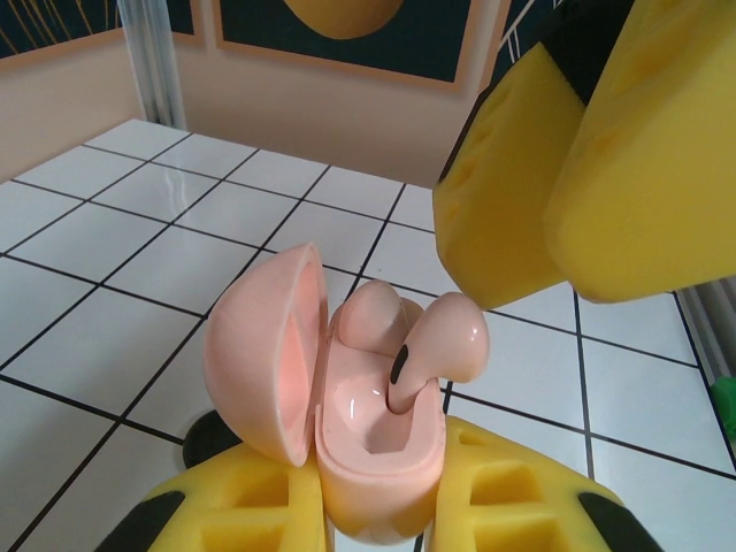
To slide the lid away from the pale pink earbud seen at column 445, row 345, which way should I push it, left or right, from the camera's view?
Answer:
left
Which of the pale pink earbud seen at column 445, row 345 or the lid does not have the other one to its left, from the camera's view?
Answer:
the lid
